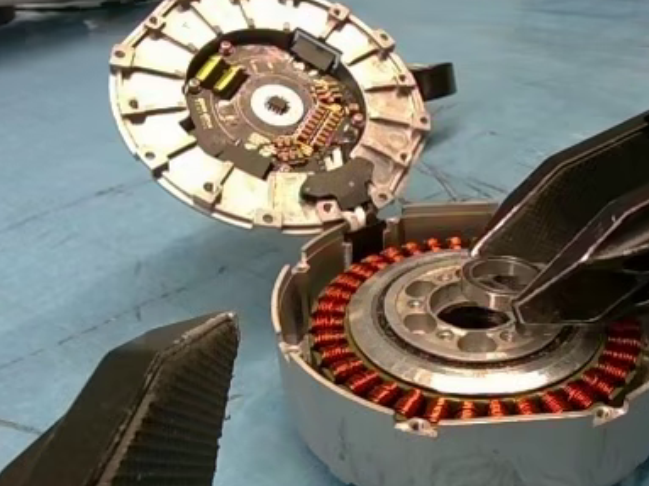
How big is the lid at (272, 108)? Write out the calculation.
Real size ≈ 8.4 cm
Endpoints: (136, 29), (400, 183)
Size in the image = sqrt((400 - 136)^2 + (183 - 29)^2) = 306 px
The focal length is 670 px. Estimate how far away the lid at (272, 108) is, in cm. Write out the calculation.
Depth = focal length * real size / size in the image = 670 * 8.4 / 306 = 18.4 cm
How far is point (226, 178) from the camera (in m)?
0.18
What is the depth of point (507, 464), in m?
0.12
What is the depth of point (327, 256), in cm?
17.8
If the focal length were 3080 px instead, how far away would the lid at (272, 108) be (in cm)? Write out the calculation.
Depth = focal length * real size / size in the image = 3080 * 8.4 / 306 = 84.5 cm
